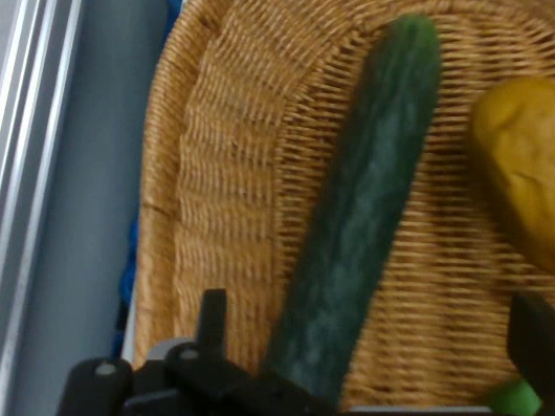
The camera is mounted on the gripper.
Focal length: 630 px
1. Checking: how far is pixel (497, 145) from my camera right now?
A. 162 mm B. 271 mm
B
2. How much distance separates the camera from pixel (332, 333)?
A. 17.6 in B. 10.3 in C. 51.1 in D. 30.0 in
B
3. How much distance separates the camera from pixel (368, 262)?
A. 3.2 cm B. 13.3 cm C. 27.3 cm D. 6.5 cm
C
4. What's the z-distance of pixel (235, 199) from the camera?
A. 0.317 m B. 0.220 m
A
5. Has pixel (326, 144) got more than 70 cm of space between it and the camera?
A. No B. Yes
A
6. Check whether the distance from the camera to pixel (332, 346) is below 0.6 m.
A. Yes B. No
A
